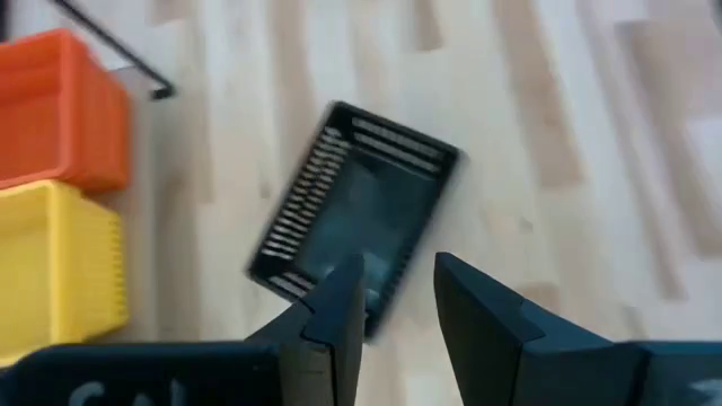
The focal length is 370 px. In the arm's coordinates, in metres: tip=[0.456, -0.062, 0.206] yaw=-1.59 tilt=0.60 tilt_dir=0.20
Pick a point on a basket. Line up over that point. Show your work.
Basket: pixel (355, 209)
Going straight down, the gripper lands at: (414, 286)
Error right in the image ≈ -0.049 m
Error up in the image ≈ 0.068 m
Image right, in the arm's axes = (cos(yaw), sin(yaw)) = (cos(-1.59), sin(-1.59)) = (-0.019, -1.000)
Image up, in the arm's axes = (-sin(yaw), cos(yaw)) = (1.000, -0.019)
Move = error right · image right + error up · image up = -0.049 · (-0.019, -1.000) + 0.068 · (1.000, -0.019) = (0.069, 0.048) m
New position = tip + move = (0.456, -0.062) + (0.069, 0.048) = (0.525, -0.014) m
Length of the move = √(0.069² + 0.048²) = 0.084 m
Lined up before the move (within 0.02 m)? 0.084 ≥ 0.02, so no
